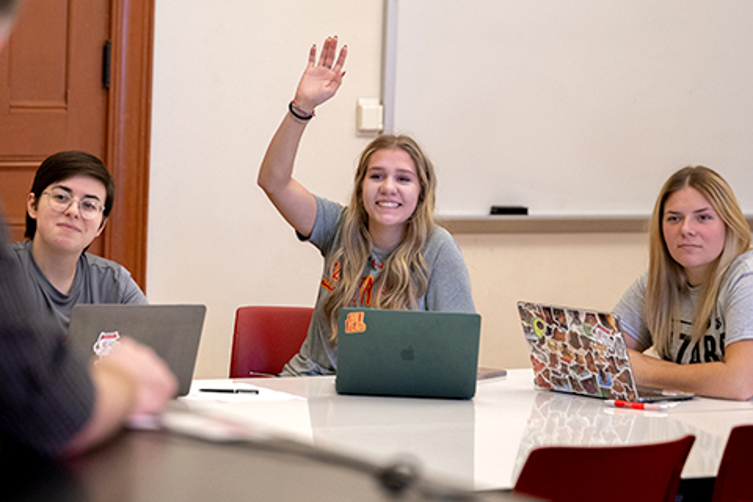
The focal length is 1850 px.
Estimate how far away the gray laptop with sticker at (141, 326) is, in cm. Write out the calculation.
Edges: (69, 336), (201, 336)
Physical size ≈ 28.1 cm
Size in pixels = 201 − 69 = 132 px
Depth = focal length × physical size / size in pixels = 1850 × 28.1 / 132 = 393.8 cm
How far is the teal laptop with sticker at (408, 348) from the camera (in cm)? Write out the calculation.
Edges: (336, 351), (478, 358)
Physical size ≈ 31.8 cm
Size in pixels = √((478 − 336)² + (358 − 351)²) = 142 px
Depth = focal length × physical size / size in pixels = 1850 × 31.8 / 142 = 414.3 cm
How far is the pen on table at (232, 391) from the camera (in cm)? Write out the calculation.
Edges: (199, 389), (259, 392)
Physical size ≈ 13.6 cm
Size in pixels = √((259 − 199)² + (392 − 389)²) = 60 px
Depth = focal length × physical size / size in pixels = 1850 × 13.6 / 60 = 419.3 cm
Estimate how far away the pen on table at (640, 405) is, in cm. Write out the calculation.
Edges: (605, 403), (667, 408)
Physical size ≈ 13.9 cm
Size in pixels = √((667 − 605)² + (408 − 403)²) = 62 px
Depth = focal length × physical size / size in pixels = 1850 × 13.9 / 62 = 414.8 cm
